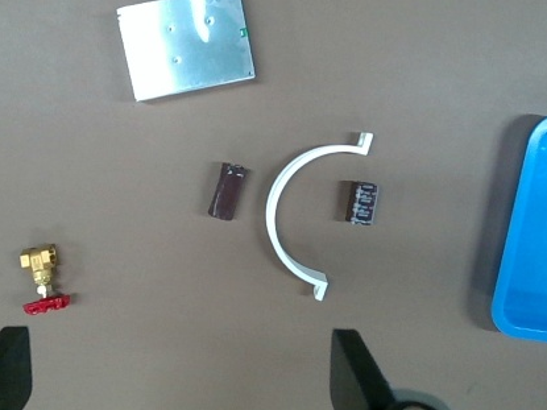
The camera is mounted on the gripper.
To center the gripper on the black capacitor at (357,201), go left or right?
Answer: right
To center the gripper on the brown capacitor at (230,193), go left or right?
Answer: right
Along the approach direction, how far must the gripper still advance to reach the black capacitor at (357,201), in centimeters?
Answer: 40.8 cm
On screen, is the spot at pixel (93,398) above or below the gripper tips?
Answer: below
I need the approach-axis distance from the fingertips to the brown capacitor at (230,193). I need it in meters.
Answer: 0.408 m
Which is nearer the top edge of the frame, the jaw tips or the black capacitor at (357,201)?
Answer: the black capacitor at (357,201)
